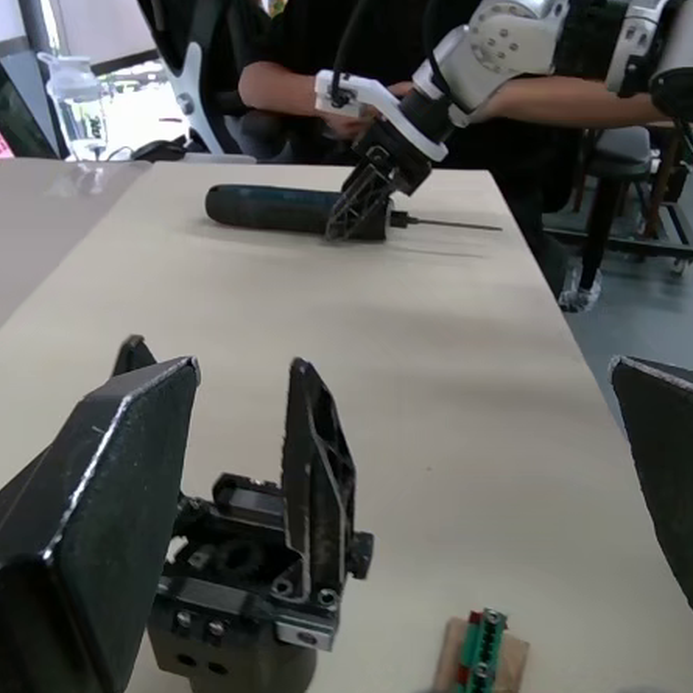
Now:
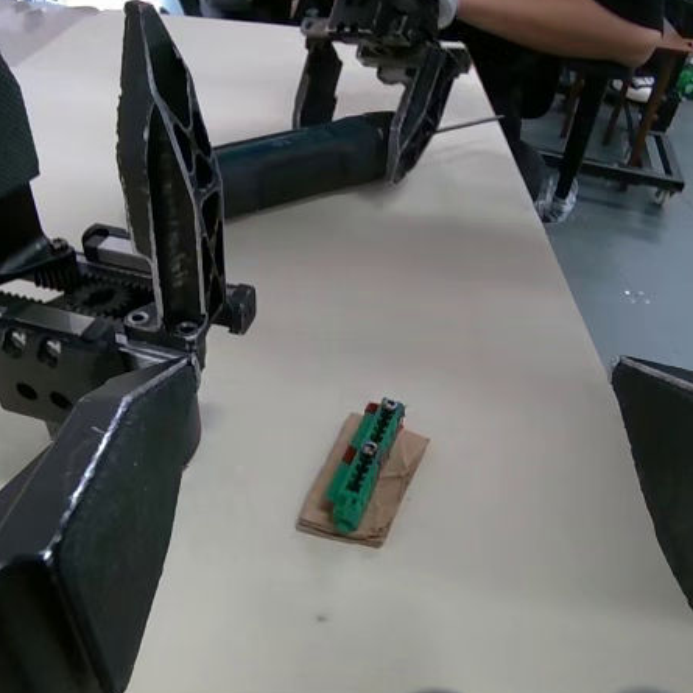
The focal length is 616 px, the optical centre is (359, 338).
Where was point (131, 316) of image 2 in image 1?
[276, 585]
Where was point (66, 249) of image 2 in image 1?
[203, 508]
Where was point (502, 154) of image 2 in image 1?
[544, 299]
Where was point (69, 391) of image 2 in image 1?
[226, 663]
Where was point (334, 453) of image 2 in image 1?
[443, 666]
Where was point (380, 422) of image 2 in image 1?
[486, 637]
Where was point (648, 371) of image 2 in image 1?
on the gripper
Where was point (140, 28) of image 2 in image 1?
[303, 388]
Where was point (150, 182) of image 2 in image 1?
[309, 502]
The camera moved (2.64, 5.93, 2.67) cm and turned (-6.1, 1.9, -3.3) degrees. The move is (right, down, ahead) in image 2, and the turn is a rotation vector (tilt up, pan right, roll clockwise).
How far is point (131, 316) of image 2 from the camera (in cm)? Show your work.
Same point in image 1: (276, 585)
Lens distortion: small
Corrected for the turn = (276, 585) rotated by (6.1, -1.9, 3.3) degrees = (247, 507)
Parallax in y = 507 − 316 = 191 px
Pixels from centre = 507 − 338 = 169 px
Depth = (focal length × move down − pixels from centre × move ahead) ÷ parallax = (616 × 5.93 − 169 × 2.67) ÷ 191 = (3652.88 − 451.23) ÷ 191 = 3201.65 ÷ 191 = 16.8 cm
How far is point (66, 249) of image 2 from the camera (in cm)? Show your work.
Same point in image 1: (203, 508)
Lens distortion: small
Corrected for the turn = (203, 508) rotated by (6.1, -1.9, 3.3) degrees = (177, 431)
Parallax in y = 431 − 249 = 182 px
Pixels from centre = 431 − 338 = 93 px
Depth = (focal length × move down − pixels from centre × move ahead) ÷ parallax = (616 × 5.93 − 93 × 2.67) ÷ 182 = (3652.88 − 248.31) ÷ 182 = 3404.57 ÷ 182 = 18.7 cm
